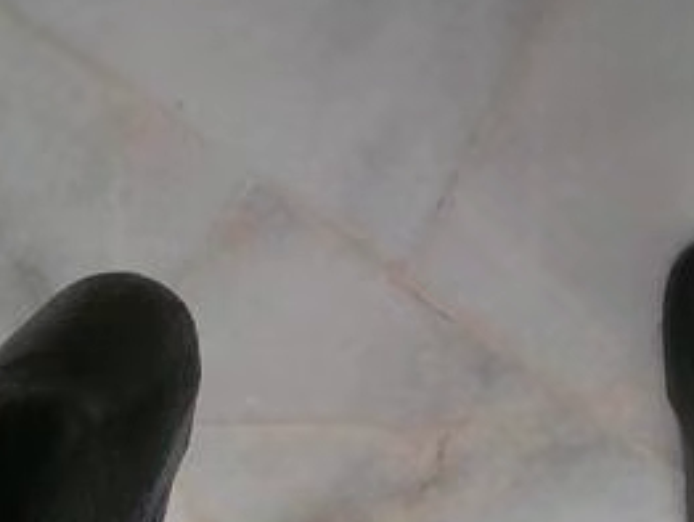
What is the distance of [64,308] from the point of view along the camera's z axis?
9.7 centimetres

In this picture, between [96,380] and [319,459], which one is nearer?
[96,380]

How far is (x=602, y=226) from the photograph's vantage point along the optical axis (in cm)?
59.8

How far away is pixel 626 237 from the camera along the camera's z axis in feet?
1.95

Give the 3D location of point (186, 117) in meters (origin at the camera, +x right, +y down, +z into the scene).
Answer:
(-0.090, -0.082, 0.636)

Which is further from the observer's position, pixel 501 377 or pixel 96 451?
pixel 501 377

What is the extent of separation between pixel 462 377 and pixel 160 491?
52.9cm

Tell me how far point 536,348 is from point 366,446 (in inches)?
4.45

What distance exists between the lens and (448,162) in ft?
2.00

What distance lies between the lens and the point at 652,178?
0.59 metres

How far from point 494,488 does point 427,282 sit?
12.5 cm

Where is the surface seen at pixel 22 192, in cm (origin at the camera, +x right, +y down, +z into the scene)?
(-18.8, -4.0, 65.8)

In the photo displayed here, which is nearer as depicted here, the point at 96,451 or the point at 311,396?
the point at 96,451

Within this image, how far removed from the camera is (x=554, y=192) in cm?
60.1

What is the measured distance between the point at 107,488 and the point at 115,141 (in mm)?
583

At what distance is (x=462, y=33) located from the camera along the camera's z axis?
605mm

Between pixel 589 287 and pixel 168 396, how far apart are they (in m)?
0.53

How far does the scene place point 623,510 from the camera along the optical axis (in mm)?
601

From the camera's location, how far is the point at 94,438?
0.260 ft

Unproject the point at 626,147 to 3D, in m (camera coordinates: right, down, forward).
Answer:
(0.157, -0.064, 0.594)

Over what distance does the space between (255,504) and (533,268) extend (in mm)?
213
